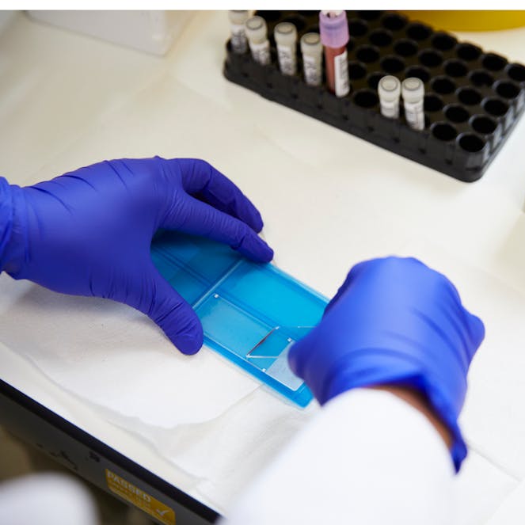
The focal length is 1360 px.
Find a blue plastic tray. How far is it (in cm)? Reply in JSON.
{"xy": [242, 307], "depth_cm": 75.9}
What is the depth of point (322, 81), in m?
0.853
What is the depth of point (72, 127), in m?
0.839
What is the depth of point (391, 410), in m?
0.586
